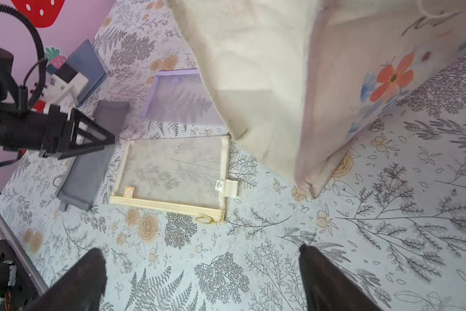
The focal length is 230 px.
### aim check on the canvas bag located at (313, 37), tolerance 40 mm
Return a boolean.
False

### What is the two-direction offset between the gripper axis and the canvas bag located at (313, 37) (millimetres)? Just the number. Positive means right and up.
[65, 73]

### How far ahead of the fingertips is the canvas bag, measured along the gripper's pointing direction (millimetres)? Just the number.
83

